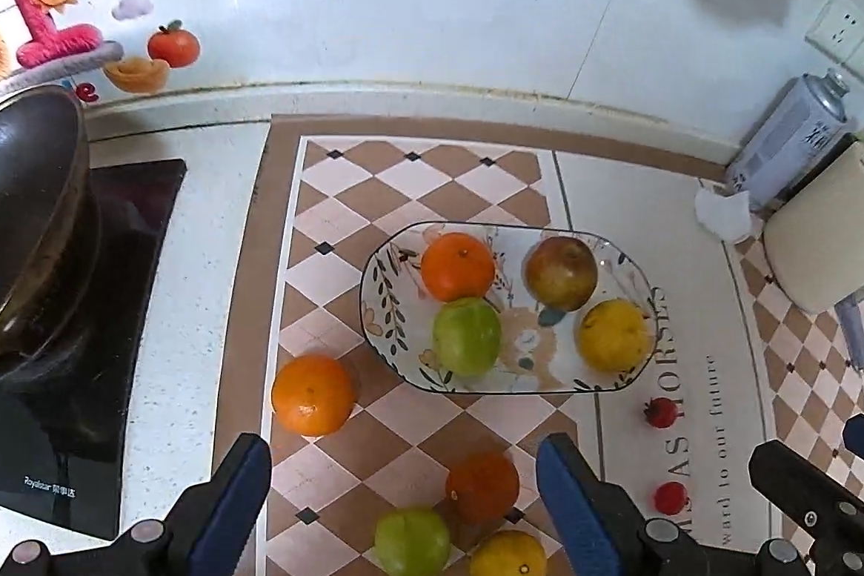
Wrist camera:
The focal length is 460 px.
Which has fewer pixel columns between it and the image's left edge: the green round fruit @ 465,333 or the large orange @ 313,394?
the large orange
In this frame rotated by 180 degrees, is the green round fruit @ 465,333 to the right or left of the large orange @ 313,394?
left
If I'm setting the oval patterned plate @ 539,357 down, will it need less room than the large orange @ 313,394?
no
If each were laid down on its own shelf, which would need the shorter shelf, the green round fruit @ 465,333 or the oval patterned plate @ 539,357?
the green round fruit
